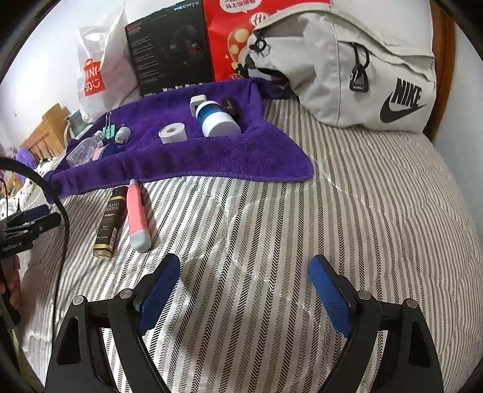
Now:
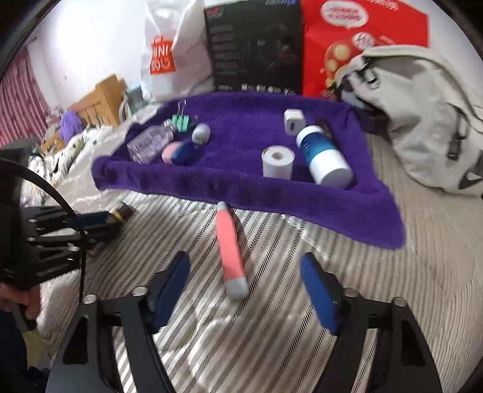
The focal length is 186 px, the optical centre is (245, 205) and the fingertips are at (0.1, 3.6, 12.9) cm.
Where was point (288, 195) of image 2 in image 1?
[177, 154]
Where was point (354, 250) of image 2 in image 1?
[250, 190]
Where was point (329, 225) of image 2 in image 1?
[221, 173]
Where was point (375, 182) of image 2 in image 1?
[258, 123]
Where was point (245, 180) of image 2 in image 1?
[142, 154]
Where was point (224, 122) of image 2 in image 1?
[144, 122]
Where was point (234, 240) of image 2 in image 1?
[137, 204]
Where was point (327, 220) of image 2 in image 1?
[219, 168]
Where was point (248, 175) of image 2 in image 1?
[144, 148]
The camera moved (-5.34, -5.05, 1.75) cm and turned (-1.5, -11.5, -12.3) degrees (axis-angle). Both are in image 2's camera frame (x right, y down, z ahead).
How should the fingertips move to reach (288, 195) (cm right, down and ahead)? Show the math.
Same point in image 1: (177, 154)
Lens distortion: too large to triangulate
Estimated depth ≈ 14.5 cm
Right of the camera = (x − centre x) × depth ÷ focal length = (288 − 245) × 14.5 ÷ 186 = 3.4 cm
Down from the camera = (y − centre y) × depth ÷ focal length = (195 − 205) × 14.5 ÷ 186 = -0.8 cm
Offset = (right, down, depth) − fingertips = (3.4, -0.8, 14.5) − (0.1, 3.6, 12.9) = (3.3, -4.4, 1.6) cm
If I closed now, would that point be between the fingertips? no
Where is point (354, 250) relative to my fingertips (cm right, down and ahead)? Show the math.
Same point in image 1: (250, 190)
Lens distortion: too large to triangulate
Estimated depth ≈ 13.6 cm
Right of the camera ≈ 9.3 cm
Down from the camera ≈ 3.8 cm
Offset = (right, down, depth) − fingertips = (9.3, 3.8, 13.6) − (0.1, 3.6, 12.9) = (9.2, 0.2, 0.7) cm
If I closed now, would that point be between the fingertips? no
